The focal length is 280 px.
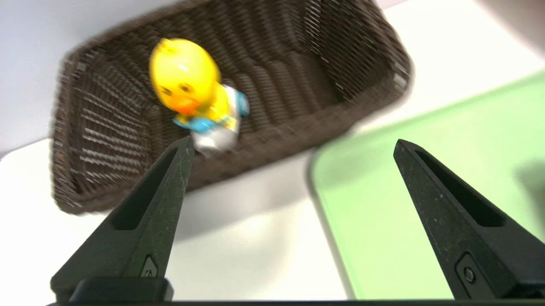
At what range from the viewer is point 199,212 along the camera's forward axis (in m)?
0.295

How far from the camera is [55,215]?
13.32 inches

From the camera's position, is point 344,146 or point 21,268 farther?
point 21,268

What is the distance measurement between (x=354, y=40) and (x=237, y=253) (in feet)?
0.747

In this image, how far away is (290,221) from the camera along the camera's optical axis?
0.882 ft

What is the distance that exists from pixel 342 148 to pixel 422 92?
0.112m

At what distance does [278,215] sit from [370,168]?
102 millimetres

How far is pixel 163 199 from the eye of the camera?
0.285 feet

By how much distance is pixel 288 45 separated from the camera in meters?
0.340

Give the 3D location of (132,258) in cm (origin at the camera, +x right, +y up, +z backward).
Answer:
(-3.4, -2.5, -6.6)

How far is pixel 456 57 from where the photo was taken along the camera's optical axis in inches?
12.15

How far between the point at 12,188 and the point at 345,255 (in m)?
0.446

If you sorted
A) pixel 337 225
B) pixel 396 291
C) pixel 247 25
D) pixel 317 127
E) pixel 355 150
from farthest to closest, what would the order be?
pixel 247 25 → pixel 355 150 → pixel 337 225 → pixel 396 291 → pixel 317 127

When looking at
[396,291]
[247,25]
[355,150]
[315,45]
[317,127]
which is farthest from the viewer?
[315,45]

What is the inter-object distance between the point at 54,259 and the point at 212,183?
0.668 feet

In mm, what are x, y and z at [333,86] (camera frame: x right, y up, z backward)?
(69, 76, -308)

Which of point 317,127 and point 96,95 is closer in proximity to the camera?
point 317,127

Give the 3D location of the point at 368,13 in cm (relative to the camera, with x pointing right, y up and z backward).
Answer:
(7.9, 11.6, -22.3)

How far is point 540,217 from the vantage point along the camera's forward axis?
0.722ft

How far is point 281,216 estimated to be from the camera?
27.3 cm

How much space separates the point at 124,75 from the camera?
31.7cm

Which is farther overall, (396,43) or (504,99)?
(504,99)

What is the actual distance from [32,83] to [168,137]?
0.172 metres
